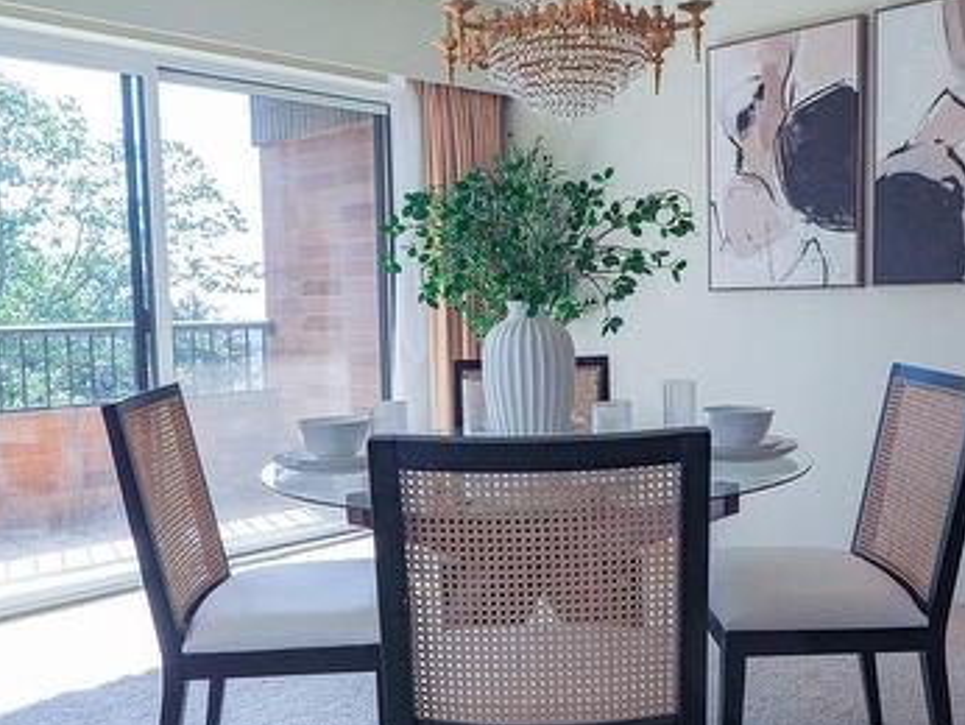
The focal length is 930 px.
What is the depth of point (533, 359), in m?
2.143
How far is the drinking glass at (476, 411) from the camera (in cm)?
253.9
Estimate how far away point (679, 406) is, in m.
2.395
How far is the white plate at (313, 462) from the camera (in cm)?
199.2
